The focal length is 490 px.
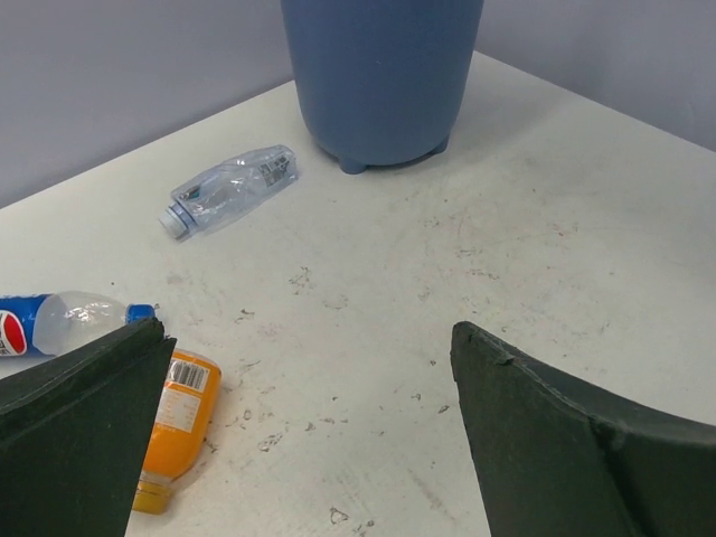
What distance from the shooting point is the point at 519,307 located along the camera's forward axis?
481 millimetres

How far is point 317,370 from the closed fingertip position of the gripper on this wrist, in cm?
29.8

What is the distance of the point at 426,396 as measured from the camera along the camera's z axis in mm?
420

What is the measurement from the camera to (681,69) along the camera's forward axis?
659 mm

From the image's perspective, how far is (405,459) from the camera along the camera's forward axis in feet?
1.26

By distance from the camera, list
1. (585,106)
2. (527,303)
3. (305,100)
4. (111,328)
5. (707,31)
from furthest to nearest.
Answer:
(585,106) > (707,31) > (305,100) > (527,303) > (111,328)

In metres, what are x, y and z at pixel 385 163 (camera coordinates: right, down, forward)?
(0.032, -0.128, 0.599)

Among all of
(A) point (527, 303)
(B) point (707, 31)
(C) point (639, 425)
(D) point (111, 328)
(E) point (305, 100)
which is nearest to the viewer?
(C) point (639, 425)

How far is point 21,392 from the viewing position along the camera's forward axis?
8.3cm

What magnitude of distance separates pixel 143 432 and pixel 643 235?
557mm

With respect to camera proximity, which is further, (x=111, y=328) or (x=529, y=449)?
(x=111, y=328)

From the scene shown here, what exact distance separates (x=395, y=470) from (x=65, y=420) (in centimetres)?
32.9

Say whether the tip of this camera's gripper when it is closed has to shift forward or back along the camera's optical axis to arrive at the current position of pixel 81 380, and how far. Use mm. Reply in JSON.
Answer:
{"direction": "back", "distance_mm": 55}

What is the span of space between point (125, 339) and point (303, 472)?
0.30 meters

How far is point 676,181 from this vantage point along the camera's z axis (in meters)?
0.60

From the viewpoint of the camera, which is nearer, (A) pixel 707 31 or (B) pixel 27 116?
(B) pixel 27 116

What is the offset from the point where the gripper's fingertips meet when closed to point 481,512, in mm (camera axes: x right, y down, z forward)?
(107, 161, 211)

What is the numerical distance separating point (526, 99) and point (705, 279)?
35.3cm

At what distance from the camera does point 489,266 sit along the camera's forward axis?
515 millimetres

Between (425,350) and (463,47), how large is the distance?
32.1 cm

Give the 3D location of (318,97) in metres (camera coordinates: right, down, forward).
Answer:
(-0.046, -0.194, 0.550)

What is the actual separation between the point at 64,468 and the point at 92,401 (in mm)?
15

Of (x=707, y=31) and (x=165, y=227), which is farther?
(x=707, y=31)

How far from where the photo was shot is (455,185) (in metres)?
0.60

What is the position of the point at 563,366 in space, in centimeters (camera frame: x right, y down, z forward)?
(18.0, 8.6, 43.8)

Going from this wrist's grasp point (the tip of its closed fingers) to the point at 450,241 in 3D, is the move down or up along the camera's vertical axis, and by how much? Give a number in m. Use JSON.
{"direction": "up", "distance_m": 0.049}

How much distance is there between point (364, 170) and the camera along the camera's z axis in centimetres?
61.8
